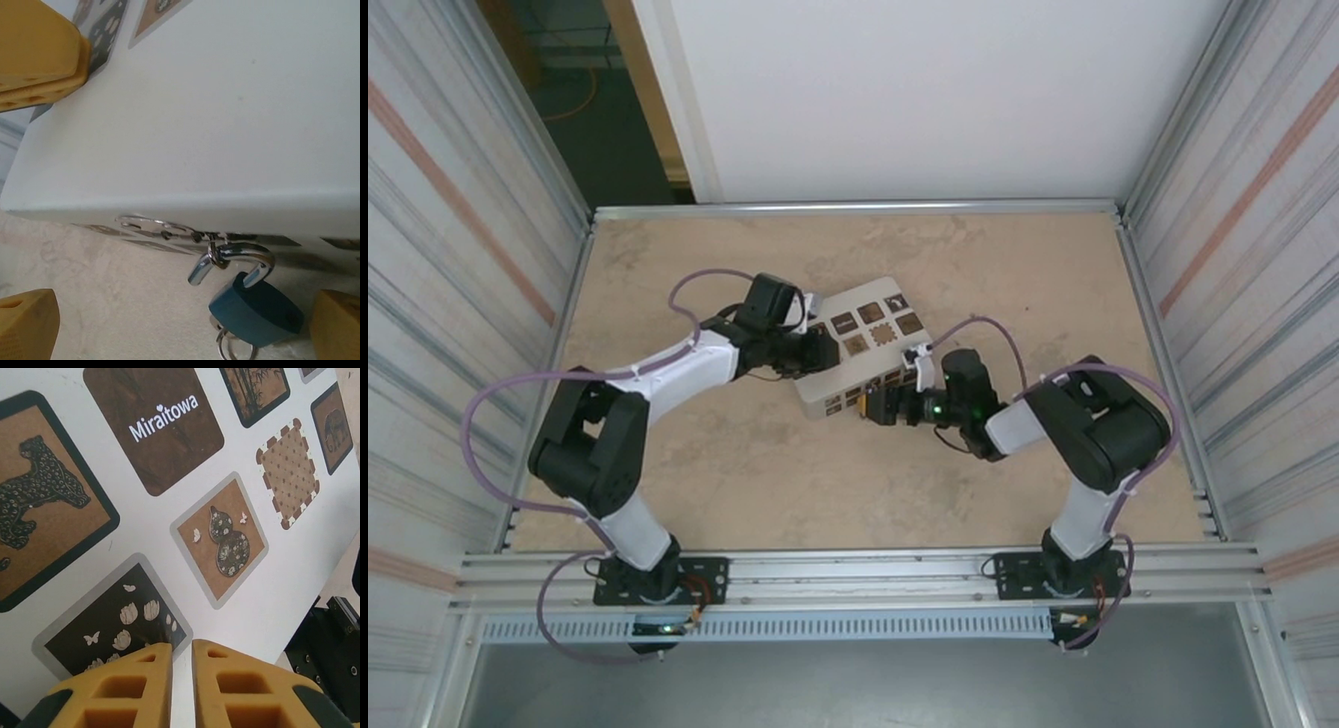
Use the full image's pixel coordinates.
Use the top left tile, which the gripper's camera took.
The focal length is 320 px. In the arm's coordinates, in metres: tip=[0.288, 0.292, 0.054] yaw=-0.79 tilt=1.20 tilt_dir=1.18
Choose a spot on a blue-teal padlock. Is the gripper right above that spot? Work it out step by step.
Blue-teal padlock: at (256, 308)
Where the gripper would land: (216, 312)
Error right in the picture: about 0.014 m
Error up in the picture: about -0.001 m
Picture right, in the arm's axes = (cos(yaw), sin(yaw)) = (cos(-0.79), sin(-0.79)) = (0.704, -0.710)
Picture up, in the arm's axes = (-sin(yaw), cos(yaw)) = (0.710, 0.704)
Move = error right * picture right + error up * picture up = 0.014 * (0.704, -0.710) + (-0.001) * (0.710, 0.704) = (0.009, -0.011) m
New position = tip + move = (0.288, 0.292) + (0.009, -0.011) = (0.297, 0.281) m
Length of the move = sqrt(0.009^2 + (-0.011)^2) = 0.014 m
Lined up (within 0.02 m)? 0.014 < 0.02, so yes
